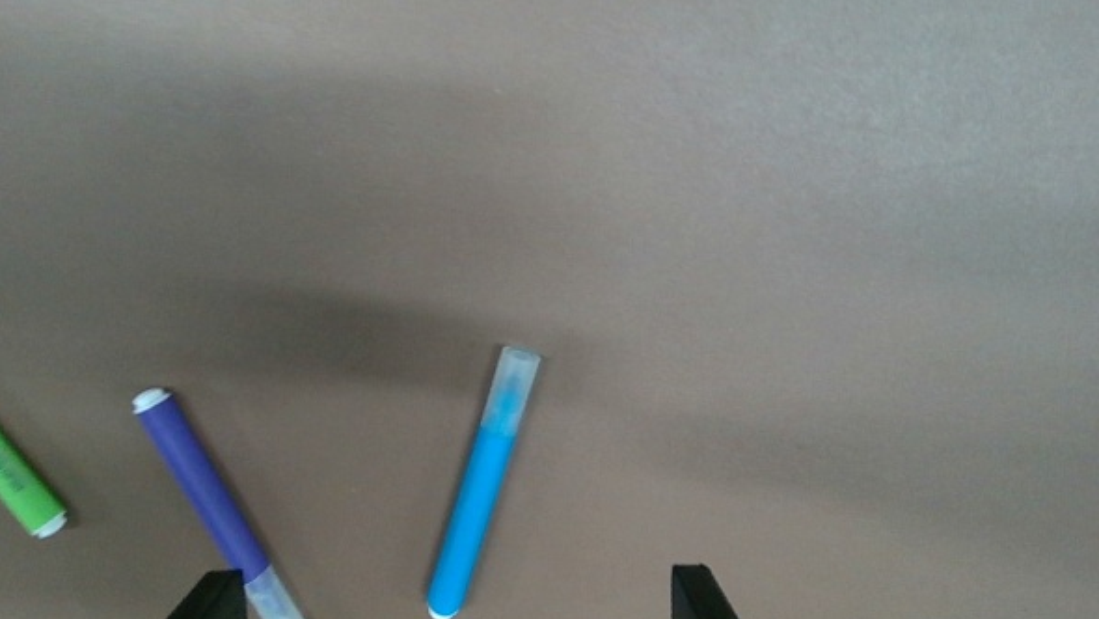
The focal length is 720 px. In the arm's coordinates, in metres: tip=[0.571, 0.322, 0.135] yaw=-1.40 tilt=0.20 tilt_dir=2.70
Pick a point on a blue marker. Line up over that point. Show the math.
Blue marker: pixel (516, 368)
Going straight down, the gripper lands at: (516, 370)
Error right in the image ≈ 0.000 m
Error up in the image ≈ 0.001 m
Image right, in the arm's axes = (cos(yaw), sin(yaw)) = (cos(-1.40), sin(-1.40)) = (0.170, -0.985)
Image up, in the arm's axes = (-sin(yaw), cos(yaw)) = (0.985, 0.170)
Move = error right * image right + error up * image up = 0.000 * (0.170, -0.985) + 0.001 * (0.985, 0.170) = (0.001, 0.000) m
Goal = tip + move = (0.571, 0.322) + (0.001, 0.000) = (0.572, 0.322) m
Distance to move = sqrt(0.001^2 + 0.000^2) = 0.001 m
Already lined up (within 0.02 m)? 0.001 < 0.02, so yes
